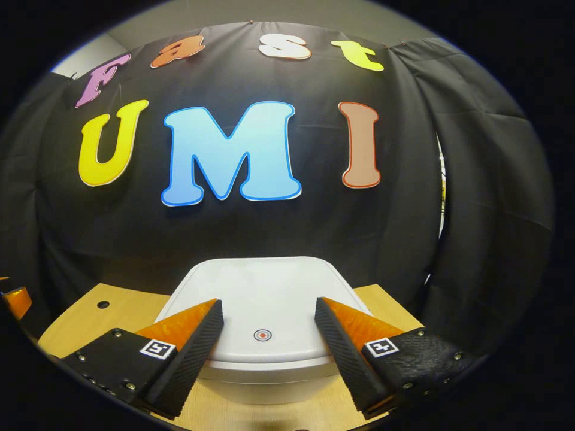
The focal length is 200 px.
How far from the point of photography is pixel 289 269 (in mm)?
243

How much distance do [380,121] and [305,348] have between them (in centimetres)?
67.5

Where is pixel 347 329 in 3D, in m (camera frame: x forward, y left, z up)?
(0.092, -0.038, -0.076)

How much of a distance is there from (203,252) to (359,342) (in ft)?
1.566

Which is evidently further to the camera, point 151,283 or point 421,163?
point 421,163

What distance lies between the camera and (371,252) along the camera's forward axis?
609 millimetres

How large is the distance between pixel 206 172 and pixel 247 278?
0.319m

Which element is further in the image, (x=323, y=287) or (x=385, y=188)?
(x=385, y=188)

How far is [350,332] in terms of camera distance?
0.088 meters

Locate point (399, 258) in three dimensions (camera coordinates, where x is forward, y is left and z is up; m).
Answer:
(0.604, -0.415, -0.170)

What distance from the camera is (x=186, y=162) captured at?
40.6 cm

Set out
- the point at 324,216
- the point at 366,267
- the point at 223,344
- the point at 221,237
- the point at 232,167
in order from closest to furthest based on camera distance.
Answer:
the point at 223,344 → the point at 232,167 → the point at 221,237 → the point at 324,216 → the point at 366,267

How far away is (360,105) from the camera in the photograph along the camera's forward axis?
1.559 feet

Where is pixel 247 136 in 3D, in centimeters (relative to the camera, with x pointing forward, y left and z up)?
(41.6, 9.1, 21.3)

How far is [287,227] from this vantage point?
19.57 inches

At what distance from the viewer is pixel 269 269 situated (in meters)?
0.241

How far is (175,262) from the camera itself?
1.531 feet

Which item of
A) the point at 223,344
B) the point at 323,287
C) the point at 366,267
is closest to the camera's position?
the point at 223,344

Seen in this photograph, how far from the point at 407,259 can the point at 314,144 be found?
0.556 m

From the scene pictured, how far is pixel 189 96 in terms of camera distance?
38.5 centimetres

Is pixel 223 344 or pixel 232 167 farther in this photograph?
pixel 232 167

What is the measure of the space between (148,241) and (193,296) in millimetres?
400

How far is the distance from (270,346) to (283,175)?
39.6 centimetres
